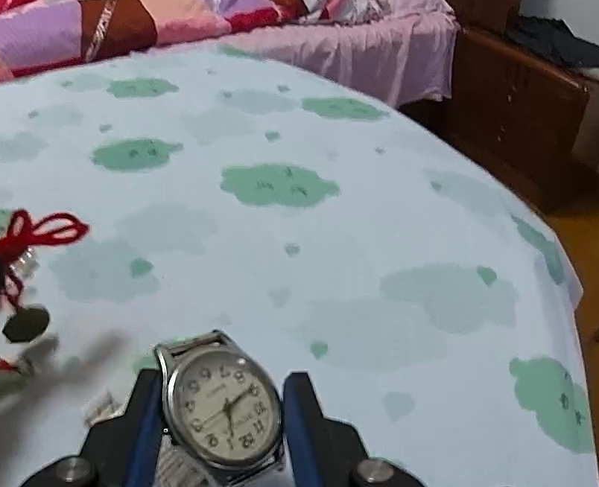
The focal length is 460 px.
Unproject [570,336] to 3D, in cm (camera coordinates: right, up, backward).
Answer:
(14.4, -4.5, -20.6)

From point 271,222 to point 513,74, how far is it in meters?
1.364

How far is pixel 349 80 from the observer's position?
1.223m

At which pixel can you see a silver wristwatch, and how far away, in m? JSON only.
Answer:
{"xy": [226, 406], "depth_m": 0.108}

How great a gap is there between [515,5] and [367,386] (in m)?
1.649

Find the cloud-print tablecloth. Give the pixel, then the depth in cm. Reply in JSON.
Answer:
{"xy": [270, 223], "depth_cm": 24.5}

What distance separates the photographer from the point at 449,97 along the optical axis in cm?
151.5

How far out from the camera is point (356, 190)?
0.883 ft

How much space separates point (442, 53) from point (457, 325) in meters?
1.446

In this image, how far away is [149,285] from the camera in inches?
8.12

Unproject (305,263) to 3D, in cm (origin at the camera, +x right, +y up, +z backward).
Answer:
(0.3, -1.0, -22.2)

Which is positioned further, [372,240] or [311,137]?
[311,137]

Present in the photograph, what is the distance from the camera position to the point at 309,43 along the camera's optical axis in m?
1.122

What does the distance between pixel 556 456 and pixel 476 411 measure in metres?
0.040

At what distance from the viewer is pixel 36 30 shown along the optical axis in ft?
2.595

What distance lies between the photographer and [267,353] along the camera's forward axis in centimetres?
18.0

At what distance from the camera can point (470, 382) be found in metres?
0.167

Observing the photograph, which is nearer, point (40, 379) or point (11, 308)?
point (40, 379)

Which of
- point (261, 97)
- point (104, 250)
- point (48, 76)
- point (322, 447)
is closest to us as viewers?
point (322, 447)

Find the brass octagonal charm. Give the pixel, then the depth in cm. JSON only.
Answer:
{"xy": [26, 325], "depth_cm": 17.1}

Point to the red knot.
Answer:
(43, 234)
